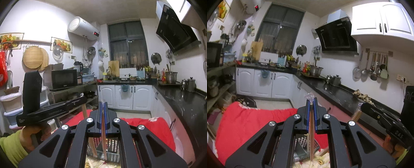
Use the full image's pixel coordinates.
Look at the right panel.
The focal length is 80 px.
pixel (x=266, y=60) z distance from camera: 177 centimeters
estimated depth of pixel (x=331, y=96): 71 centimeters
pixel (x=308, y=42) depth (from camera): 212 centimeters
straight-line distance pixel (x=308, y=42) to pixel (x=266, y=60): 127 centimeters
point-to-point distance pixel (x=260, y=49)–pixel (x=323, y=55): 159 centimeters
